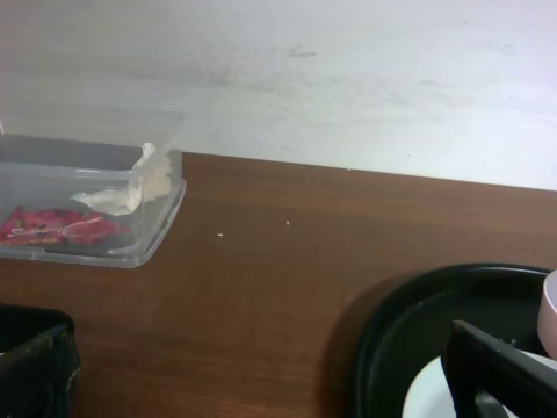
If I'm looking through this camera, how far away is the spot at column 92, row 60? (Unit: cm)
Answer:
59.3 centimeters
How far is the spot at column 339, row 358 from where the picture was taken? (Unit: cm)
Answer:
30.6 centimeters
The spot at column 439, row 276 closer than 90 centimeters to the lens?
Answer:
yes
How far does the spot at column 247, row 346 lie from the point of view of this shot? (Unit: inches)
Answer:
12.1 inches
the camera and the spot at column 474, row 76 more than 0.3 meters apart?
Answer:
yes
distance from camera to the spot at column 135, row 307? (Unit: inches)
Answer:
13.1 inches
